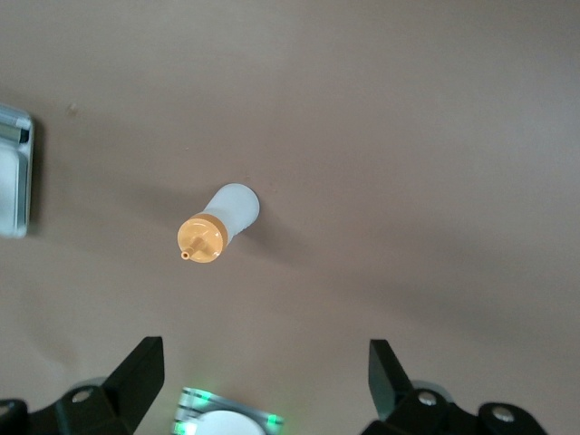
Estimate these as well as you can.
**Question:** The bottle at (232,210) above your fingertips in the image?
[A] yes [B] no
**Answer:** [A] yes

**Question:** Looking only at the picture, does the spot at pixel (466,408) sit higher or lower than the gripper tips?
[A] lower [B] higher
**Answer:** [A] lower

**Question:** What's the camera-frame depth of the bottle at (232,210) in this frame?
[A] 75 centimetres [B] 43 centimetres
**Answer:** [B] 43 centimetres

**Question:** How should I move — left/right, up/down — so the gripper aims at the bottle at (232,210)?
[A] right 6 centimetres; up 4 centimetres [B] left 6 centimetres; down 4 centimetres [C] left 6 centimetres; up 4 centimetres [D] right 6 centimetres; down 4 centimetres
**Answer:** [C] left 6 centimetres; up 4 centimetres

